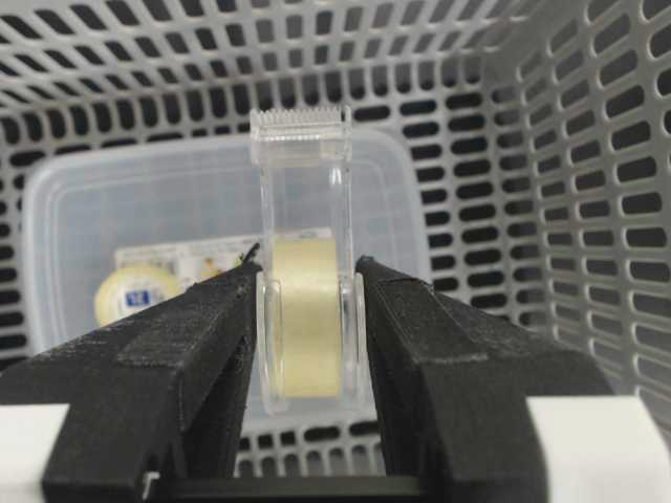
- Could you figure out which of the point at column 339, row 85 and the point at column 209, row 145 is farther away?
- The point at column 339, row 85.
- camera to the point at column 325, row 36 distance pls
Answer in inches.
- 14.4 inches.
- Let me know the depth of the point at column 560, row 122. Answer in inches.
- 14.5 inches.
